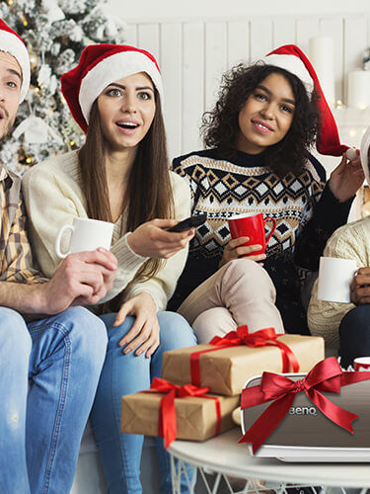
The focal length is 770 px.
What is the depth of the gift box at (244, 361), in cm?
121.2
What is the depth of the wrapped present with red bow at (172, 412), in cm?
112.2
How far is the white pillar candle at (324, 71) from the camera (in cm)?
381.4
